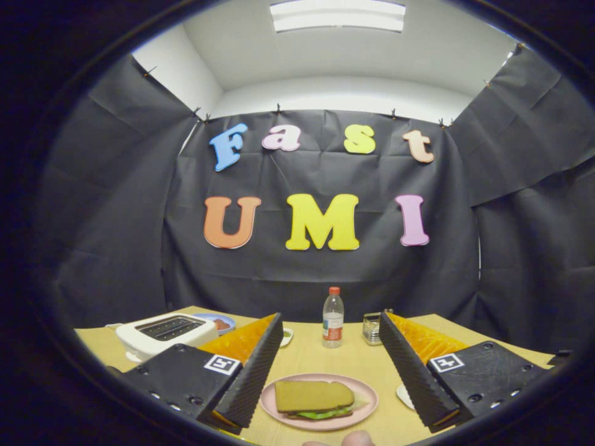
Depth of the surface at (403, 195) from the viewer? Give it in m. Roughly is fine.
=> 0.96 m.
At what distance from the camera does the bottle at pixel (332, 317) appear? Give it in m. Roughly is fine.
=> That's 0.51 m.
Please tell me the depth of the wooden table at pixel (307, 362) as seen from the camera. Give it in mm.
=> Around 407 mm.
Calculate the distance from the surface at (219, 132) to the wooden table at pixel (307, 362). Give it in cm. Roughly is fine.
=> About 152 cm, straight-line.
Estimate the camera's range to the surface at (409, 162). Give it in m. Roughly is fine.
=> Estimated at 0.98 m.
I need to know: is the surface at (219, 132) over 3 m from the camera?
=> No
